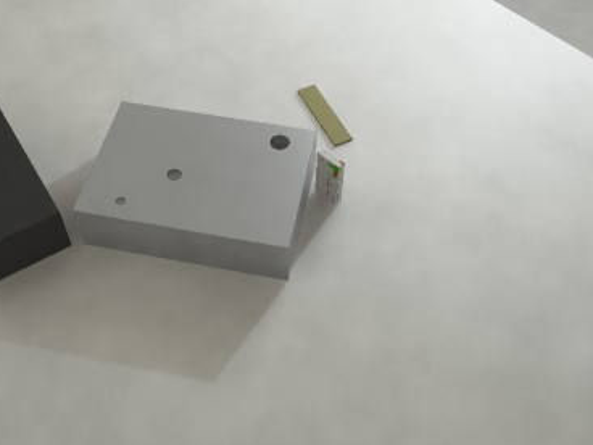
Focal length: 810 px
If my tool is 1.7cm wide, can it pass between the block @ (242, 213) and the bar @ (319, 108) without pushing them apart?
yes
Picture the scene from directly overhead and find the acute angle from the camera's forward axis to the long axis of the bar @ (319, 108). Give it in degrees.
about 27 deg
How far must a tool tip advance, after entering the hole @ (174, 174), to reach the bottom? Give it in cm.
about 0.5cm
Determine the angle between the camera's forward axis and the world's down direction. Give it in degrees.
about 35 deg
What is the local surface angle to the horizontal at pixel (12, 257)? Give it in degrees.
about 90 deg
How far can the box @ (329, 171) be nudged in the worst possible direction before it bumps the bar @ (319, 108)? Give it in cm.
about 4.9cm
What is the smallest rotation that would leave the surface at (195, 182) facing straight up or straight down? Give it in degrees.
about 0 deg
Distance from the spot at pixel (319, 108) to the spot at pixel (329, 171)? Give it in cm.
about 11.8cm
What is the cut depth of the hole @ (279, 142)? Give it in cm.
about 1.2cm
